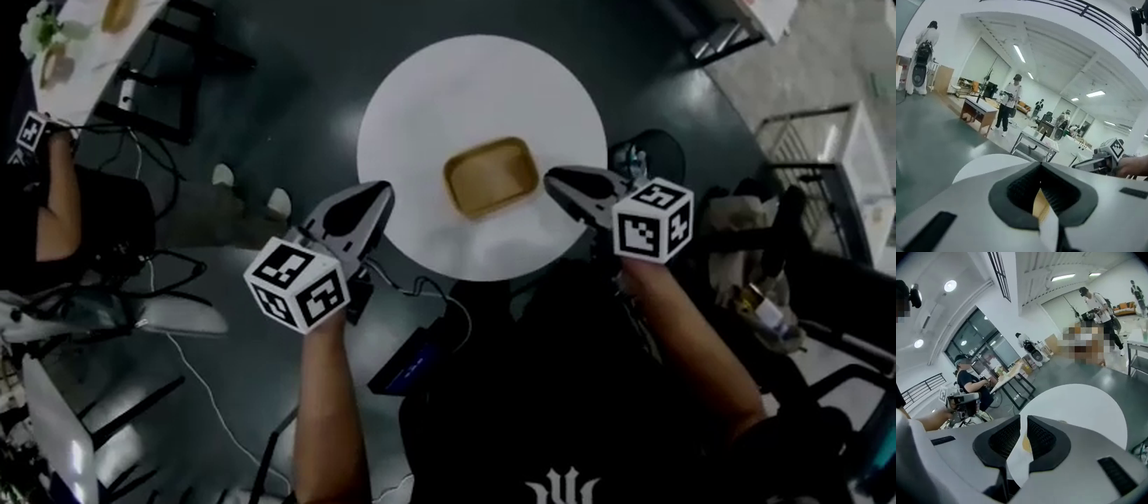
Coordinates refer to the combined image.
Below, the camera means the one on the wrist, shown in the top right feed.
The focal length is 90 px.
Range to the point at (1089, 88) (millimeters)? 2802
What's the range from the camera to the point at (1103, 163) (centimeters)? 18.4
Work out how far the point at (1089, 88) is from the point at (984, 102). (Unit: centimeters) 380.6
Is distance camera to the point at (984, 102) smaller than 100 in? yes
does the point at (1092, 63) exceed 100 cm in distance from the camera yes
